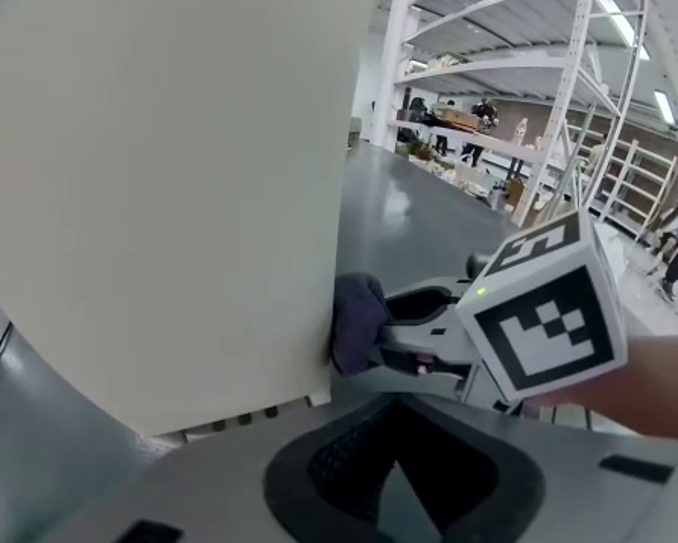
please estimate depth for pixel <400, 98>
(Unit: centimeters) Digits only. -> 201.2
Can you measure pixel <578, 336> to pixel <487, 215>? (Unit: centimeters) Digits only. -> 100.2
Pixel <426, 198> and pixel <578, 336>: which of them is farther from the lens? -> pixel <426, 198>
